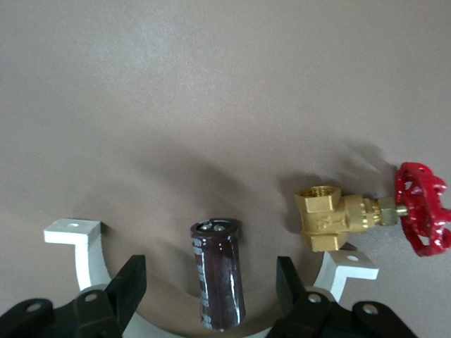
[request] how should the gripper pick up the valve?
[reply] grab it firmly by the solid brass body rather than the red wheel, since the wheel could turn.
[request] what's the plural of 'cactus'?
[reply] cacti or cactuses
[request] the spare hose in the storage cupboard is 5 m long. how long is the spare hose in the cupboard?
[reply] the spare hose is 5 m long.
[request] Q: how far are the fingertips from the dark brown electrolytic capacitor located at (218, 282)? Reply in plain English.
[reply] It measures 8 mm.
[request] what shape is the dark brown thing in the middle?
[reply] it's a cylinder.
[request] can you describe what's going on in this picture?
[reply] a brass valve with a red handwheel and a dark brown capacitor are sitting on a plain greyish-beige surface. black gripper fingers and a white curved bracket show along the bottom edge.
